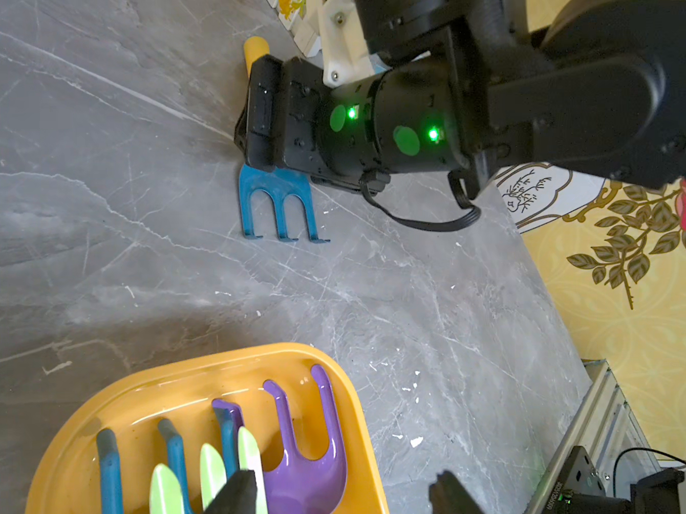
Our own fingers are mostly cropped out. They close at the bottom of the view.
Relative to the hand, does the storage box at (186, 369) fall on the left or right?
Left
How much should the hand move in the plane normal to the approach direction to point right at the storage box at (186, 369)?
Left 7.7cm / down 2.2cm
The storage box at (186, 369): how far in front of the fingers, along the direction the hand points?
7.8cm
